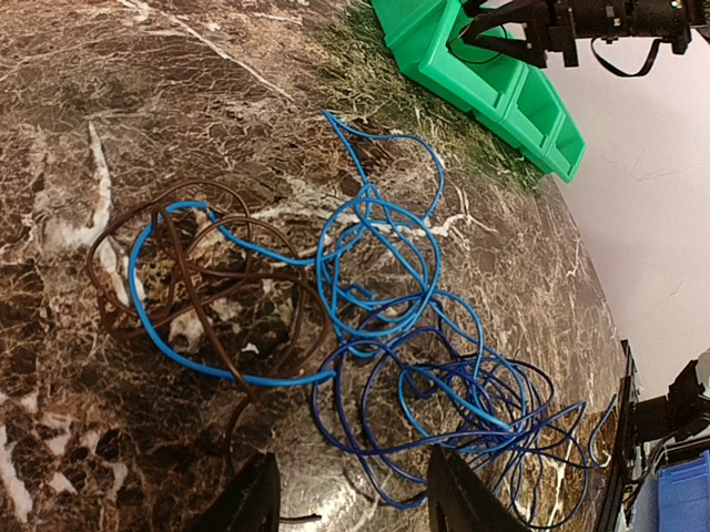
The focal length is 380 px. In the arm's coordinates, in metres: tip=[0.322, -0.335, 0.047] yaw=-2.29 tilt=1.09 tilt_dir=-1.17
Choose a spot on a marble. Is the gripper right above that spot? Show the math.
Marble: at (131, 99)
Going straight down, the gripper lands at: (288, 466)
Error right in the image ~ -0.085 m
Error up in the image ~ 0.122 m
Image right, in the arm's axes = (cos(yaw), sin(yaw)) = (cos(-2.29), sin(-2.29)) = (-0.659, -0.752)
Image up, in the arm's axes = (-sin(yaw), cos(yaw)) = (0.752, -0.659)
Move = error right * image right + error up * image up = -0.085 * (-0.659, -0.752) + 0.122 * (0.752, -0.659) = (0.148, -0.016) m
Goal = tip + move = (0.322, -0.335) + (0.148, -0.016) = (0.470, -0.351) m
Distance to move = sqrt(0.148**2 + (-0.016)**2) = 0.149 m
Lined up (within 0.02 m)? 0.149 >= 0.02, so no
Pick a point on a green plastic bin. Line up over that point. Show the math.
Green plastic bin: at (506, 93)
Going straight down, the gripper lands at: (288, 466)
Error right in the image ~ 0.177 m
Error up in the image ~ 0.303 m
Image right, in the arm's axes = (cos(yaw), sin(yaw)) = (cos(-2.29), sin(-2.29)) = (-0.659, -0.752)
Image up, in the arm's axes = (-sin(yaw), cos(yaw)) = (0.752, -0.659)
Move = error right * image right + error up * image up = 0.177 * (-0.659, -0.752) + 0.303 * (0.752, -0.659) = (0.111, -0.333) m
Goal = tip + move = (0.322, -0.335) + (0.111, -0.333) = (0.433, -0.668) m
Distance to move = sqrt(0.111**2 + (-0.333)**2) = 0.351 m
Already lined up (within 0.02 m)? 0.351 >= 0.02, so no
